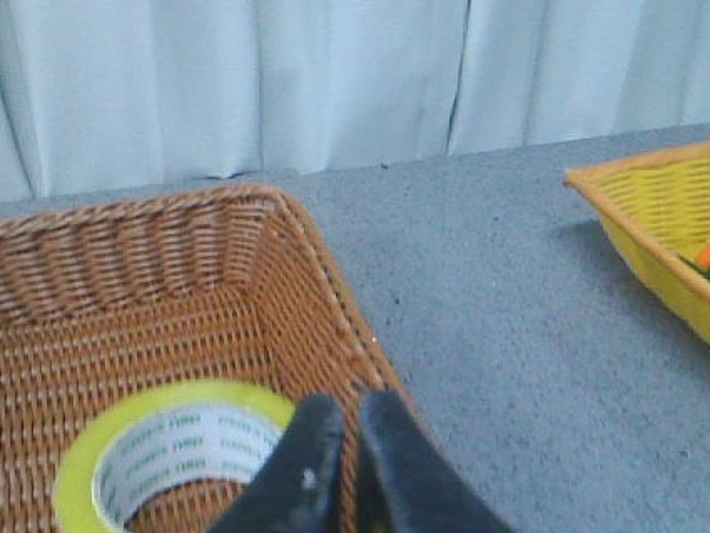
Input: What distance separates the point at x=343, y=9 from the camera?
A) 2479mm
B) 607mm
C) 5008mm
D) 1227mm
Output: B) 607mm
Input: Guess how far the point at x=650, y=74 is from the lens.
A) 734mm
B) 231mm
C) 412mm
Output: A) 734mm
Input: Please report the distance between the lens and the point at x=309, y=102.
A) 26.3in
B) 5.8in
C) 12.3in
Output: A) 26.3in
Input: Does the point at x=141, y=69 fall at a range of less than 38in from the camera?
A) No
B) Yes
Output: B) Yes
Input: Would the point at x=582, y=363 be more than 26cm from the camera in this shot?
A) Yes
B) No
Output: A) Yes
